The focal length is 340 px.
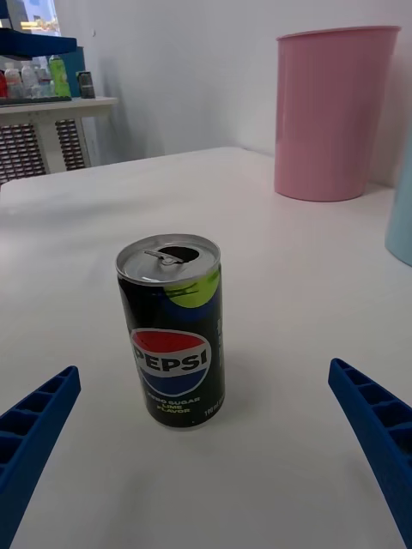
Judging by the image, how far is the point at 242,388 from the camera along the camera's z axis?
0.223 m

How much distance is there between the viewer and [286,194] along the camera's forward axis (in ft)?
1.816

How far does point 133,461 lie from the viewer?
0.599 feet

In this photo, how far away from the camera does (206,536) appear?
0.496 ft

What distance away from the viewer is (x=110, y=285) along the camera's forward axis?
34.3 cm

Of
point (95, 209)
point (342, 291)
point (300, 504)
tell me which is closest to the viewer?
point (300, 504)

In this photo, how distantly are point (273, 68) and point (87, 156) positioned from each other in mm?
2595

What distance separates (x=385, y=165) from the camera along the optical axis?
0.573 m

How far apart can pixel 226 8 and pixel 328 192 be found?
2.100 feet

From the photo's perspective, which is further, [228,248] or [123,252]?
[228,248]

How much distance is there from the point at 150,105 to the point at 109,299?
1.373 metres

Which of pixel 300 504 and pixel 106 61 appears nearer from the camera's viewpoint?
pixel 300 504

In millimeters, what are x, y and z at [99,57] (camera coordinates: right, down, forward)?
(-590, -1265, 1921)

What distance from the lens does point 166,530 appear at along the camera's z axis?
15.4 cm

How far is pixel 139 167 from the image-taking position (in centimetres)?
78.9

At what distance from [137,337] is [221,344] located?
46 millimetres

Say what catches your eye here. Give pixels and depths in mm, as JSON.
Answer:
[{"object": "small dark-sided can", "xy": [173, 334], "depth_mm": 161}]

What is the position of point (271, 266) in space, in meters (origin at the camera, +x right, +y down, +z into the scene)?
(0.074, -0.011, 0.360)
